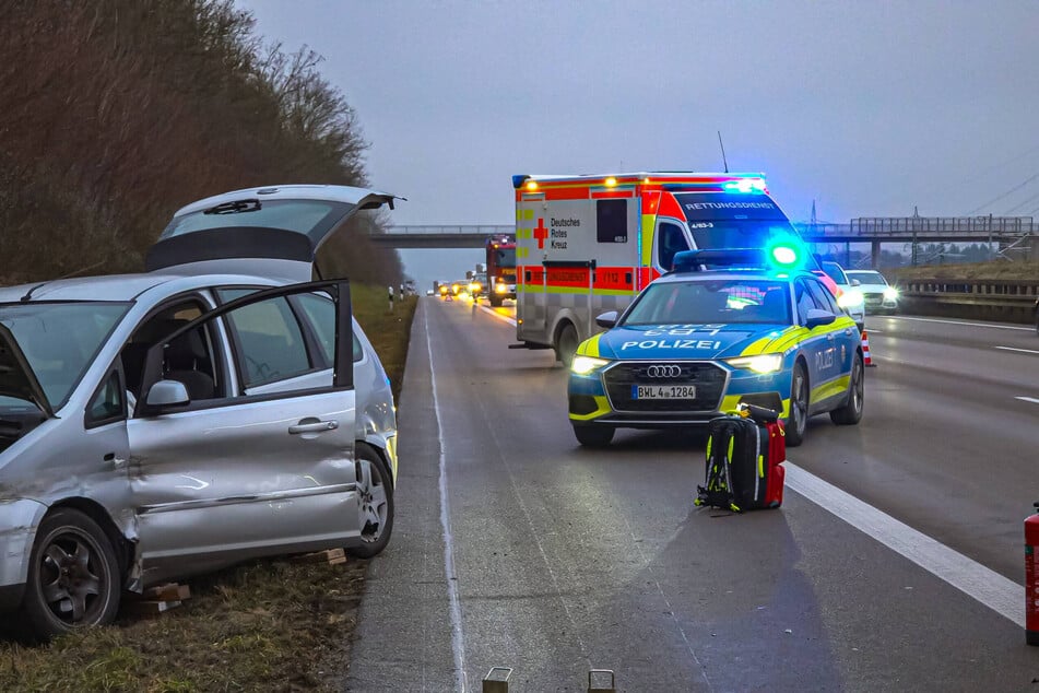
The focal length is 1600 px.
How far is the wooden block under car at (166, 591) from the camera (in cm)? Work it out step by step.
Edge pixels: (143, 593), (190, 591)
Physical size ≈ 21.1 cm
Apparent size = √((190 − 143)² + (593 − 591)²) = 47 px
Distance = focal length × physical size / apparent size = 1600 × 21.1 / 47 = 718.3 cm
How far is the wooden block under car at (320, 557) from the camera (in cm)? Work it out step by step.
Edge pixels: (293, 559), (344, 551)
Physical size ≈ 27.1 cm
Apparent size = √((344 − 293)² + (559 − 551)²) = 52 px
Distance = focal length × physical size / apparent size = 1600 × 27.1 / 52 = 833.8 cm
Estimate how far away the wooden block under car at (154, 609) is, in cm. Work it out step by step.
Edge pixels: (127, 609), (182, 605)
Physical size ≈ 24.4 cm
Apparent size = √((182 − 127)² + (609 − 605)²) = 55 px
Distance = focal length × physical size / apparent size = 1600 × 24.4 / 55 = 709.8 cm
